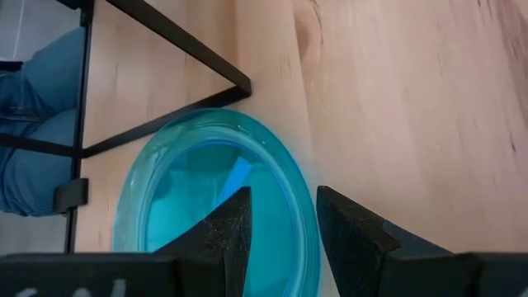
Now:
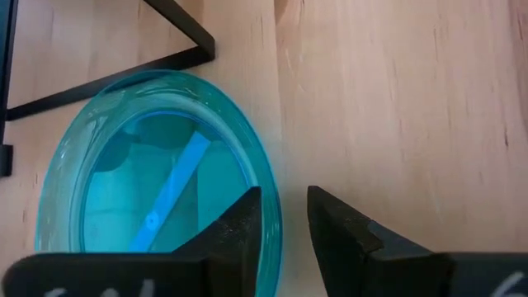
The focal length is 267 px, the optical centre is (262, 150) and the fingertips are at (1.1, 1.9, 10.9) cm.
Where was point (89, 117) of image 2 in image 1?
[153, 149]
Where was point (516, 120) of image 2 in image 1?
[520, 126]
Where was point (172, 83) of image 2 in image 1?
[217, 118]
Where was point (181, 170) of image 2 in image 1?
[228, 190]
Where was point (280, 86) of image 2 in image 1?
[308, 113]
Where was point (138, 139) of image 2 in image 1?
[191, 167]
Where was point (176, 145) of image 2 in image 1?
[223, 169]
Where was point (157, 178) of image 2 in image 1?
[209, 198]
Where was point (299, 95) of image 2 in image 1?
[324, 119]
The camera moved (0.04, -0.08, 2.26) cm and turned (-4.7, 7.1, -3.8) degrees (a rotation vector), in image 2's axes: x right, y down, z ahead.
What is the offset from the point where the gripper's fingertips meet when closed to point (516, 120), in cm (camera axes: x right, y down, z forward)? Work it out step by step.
Match in image 1: (520, 126)
Lens distortion: small
With the camera's turn undone = (520, 126) rotated by (4.7, -7.1, 3.8) degrees = (466, 122)
Parallax in x = 466 - 516 = -50 px
Pixels from centre = 466 - 262 = 204 px
Depth = (focal length · move right - pixels from centre · move ahead) / parallax = (267 · 0.04 - 204 · 2.26) / (-50) = (10.68 - 461.04) / (-50) = -450.36 / (-50) = 9.0 cm
Right of the camera = (x - centre x) · depth / focal length = (516 - 262) · 9.0 / 267 = 8.6 cm
Down from the camera = (y - centre y) · depth / focal length = (120 - 150) · 9.0 / 267 = -1.0 cm
Offset = (right, down, depth) - fingertips = (8.6, -1.0, 9.0) - (1.1, 1.9, 10.9) = (7.5, -2.9, -1.9) cm
Would closing now pinch that exact spot? no
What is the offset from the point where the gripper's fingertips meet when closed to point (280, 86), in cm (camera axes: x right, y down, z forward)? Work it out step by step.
Match in image 1: (308, 113)
Lens distortion: small
With the camera's turn undone = (308, 113) rotated by (4.7, -7.1, 3.8) degrees = (278, 93)
Parallax in y = 93 - 86 = 7 px, too small to triangulate
Estimated depth ≈ 12.6 cm
Right of the camera = (x - centre x) · depth / focal length = (280 - 262) · 12.6 / 267 = 0.8 cm
Down from the camera = (y - centre y) · depth / focal length = (86 - 150) · 12.6 / 267 = -3.0 cm
Offset = (right, down, depth) - fingertips = (0.8, -3.0, 12.6) - (1.1, 1.9, 10.9) = (-0.3, -4.9, 1.7) cm
Would closing now pinch that exact spot? no
